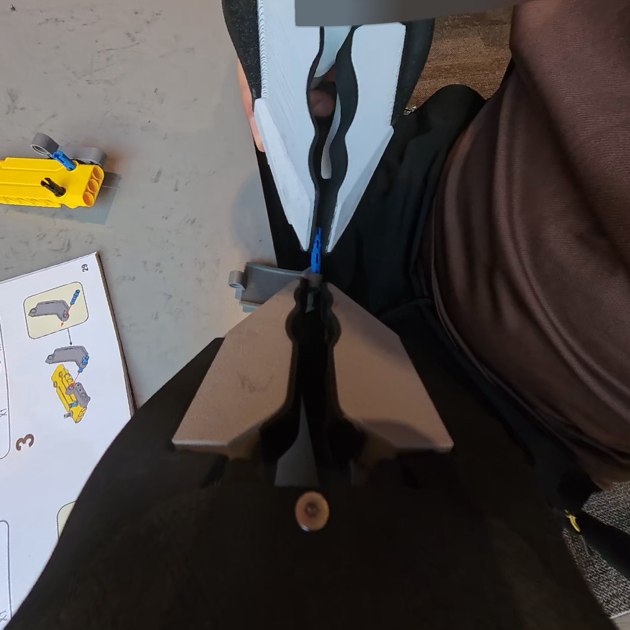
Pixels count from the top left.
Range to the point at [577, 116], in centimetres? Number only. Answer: 15.1
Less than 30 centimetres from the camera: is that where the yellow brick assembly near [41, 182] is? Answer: yes
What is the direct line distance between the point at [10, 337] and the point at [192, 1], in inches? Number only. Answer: 9.9
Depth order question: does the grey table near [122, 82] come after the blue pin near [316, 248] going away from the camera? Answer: yes
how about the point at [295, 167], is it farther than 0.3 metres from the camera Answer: no
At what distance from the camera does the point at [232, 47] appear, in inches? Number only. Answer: 7.7
